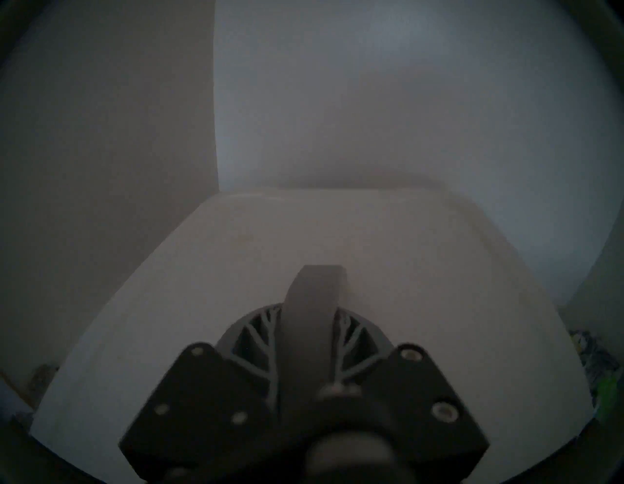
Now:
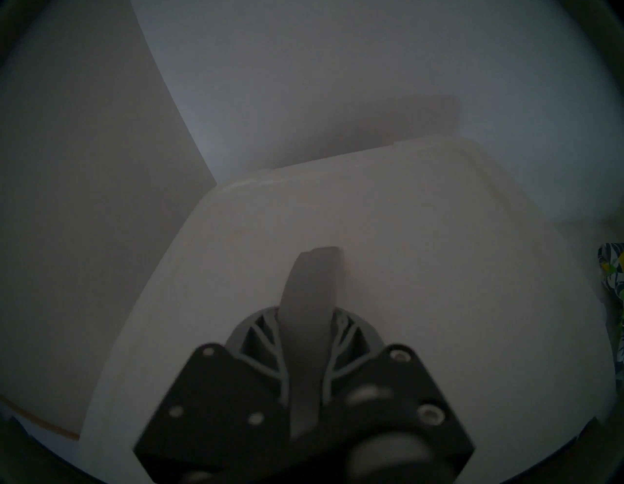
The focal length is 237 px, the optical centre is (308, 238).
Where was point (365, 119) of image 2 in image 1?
[369, 179]
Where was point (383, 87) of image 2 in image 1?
[390, 159]
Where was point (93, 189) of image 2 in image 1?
[123, 146]
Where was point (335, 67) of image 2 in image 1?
[359, 131]
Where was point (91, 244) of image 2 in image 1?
[99, 194]
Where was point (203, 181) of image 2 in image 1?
[211, 186]
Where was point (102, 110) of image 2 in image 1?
[159, 83]
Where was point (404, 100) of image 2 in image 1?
[403, 173]
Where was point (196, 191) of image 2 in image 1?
[202, 192]
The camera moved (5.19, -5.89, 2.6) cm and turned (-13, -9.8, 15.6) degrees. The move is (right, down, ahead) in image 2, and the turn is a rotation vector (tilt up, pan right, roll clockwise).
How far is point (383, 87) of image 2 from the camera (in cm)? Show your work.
Match in image 1: (390, 159)
Lens distortion: too large to triangulate
Depth ≈ 32.7 cm
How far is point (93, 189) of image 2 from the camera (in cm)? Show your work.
Match in image 1: (123, 146)
Lens distortion: too large to triangulate
Depth ≈ 26.9 cm
